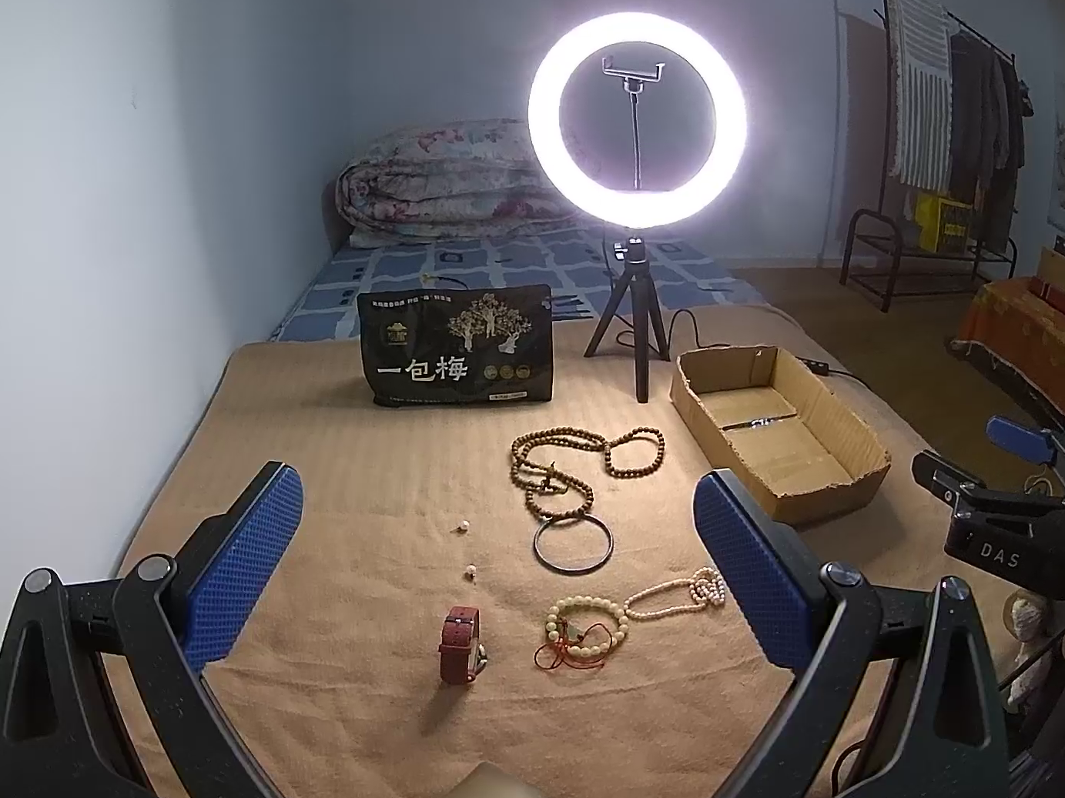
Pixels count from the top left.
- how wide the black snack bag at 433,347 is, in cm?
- approx. 14.2 cm
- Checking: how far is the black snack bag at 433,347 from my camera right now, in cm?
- approx. 57.6 cm
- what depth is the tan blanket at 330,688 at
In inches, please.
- approx. 10.4 in
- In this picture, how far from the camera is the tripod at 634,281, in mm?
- approx. 584 mm
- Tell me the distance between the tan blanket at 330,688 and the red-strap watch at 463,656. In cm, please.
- approx. 11.3 cm
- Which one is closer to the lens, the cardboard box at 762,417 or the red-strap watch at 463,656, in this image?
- the red-strap watch
